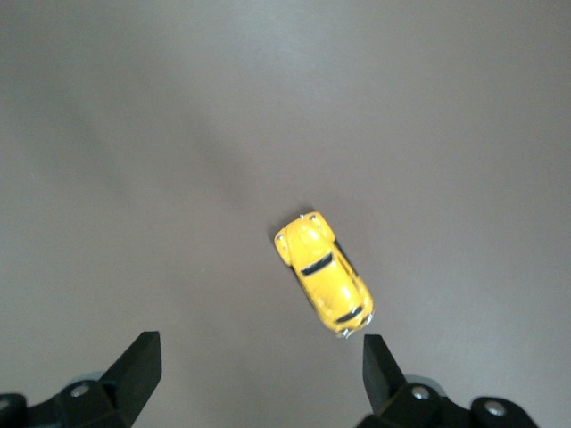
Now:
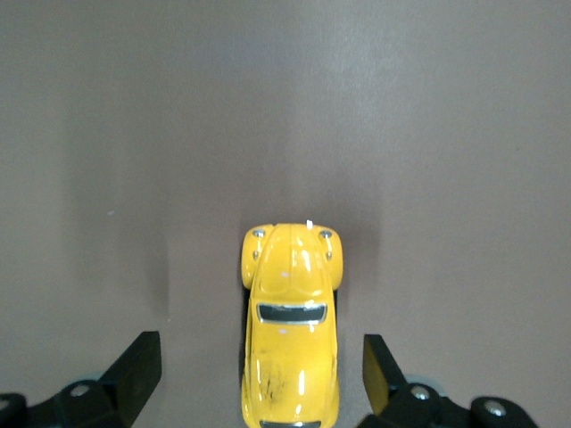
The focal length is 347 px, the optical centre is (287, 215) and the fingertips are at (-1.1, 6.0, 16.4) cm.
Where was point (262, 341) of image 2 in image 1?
[312, 286]
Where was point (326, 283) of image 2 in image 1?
[326, 241]
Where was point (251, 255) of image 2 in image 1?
[282, 249]
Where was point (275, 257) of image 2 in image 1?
[294, 243]
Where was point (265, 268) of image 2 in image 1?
[293, 251]
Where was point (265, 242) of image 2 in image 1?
[286, 239]
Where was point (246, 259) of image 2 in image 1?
[282, 253]
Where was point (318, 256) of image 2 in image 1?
[315, 230]
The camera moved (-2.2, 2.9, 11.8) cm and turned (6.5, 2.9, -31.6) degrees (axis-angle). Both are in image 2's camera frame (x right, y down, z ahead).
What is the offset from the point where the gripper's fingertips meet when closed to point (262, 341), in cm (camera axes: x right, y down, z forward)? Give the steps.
Match in image 1: (312, 286)
Lens distortion: small, but the shift is too small to rely on once the turn is undone
Estimated depth: about 13.9 cm
Right of the camera = (x - centre x) * depth / focal length = (262 - 287) * 13.9 / 347 = -1.0 cm
Down from the camera = (y - centre y) * depth / focal length = (341 - 215) * 13.9 / 347 = 5.0 cm
Offset = (right, down, depth) - fingertips = (-1.0, 5.0, 13.9) - (-1.1, 6.0, 16.4) = (0.1, -1.0, -2.5) cm
Between the fingers? maybe
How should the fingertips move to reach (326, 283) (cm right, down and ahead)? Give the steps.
Match in image 1: (326, 241)
Lens distortion: small
Corrected for the turn = (326, 241) rotated by (-6.5, -2.9, 31.6) degrees = (279, 291)
Disparity in x = 279 - 326 = -47 px
Pixels from centre = 279 - 287 = -8 px
Depth = (focal length * move right - pixels from centre * move ahead) / disparity = (347 * (-2.2) - (-8) * 11.8) / (-47) = (-763.4 - (-94.4)) / (-47) = -669 / (-47) = 14.2 cm
Right of the camera = (x - centre x) * depth / focal length = (326 - 287) * 14.2 / 347 = 1.6 cm
Down from the camera = (y - centre y) * depth / focal length = (283 - 215) * 14.2 / 347 = 2.8 cm
Offset = (right, down, depth) - fingertips = (1.6, 2.8, 14.2) - (-1.1, 6.0, 16.4) = (2.7, -3.2, -2.2) cm
Between the fingers? no
